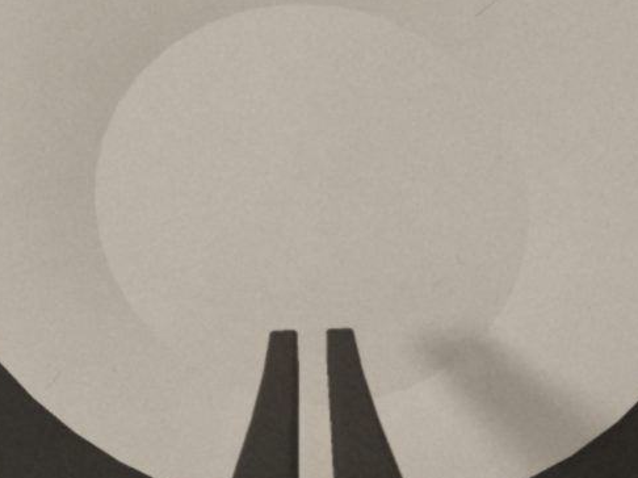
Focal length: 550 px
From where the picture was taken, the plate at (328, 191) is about 148 mm away.
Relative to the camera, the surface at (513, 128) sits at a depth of 136 mm.
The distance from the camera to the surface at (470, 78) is 132 mm.
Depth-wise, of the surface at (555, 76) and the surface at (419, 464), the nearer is the surface at (555, 76).
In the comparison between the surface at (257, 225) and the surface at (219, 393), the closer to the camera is the surface at (257, 225).
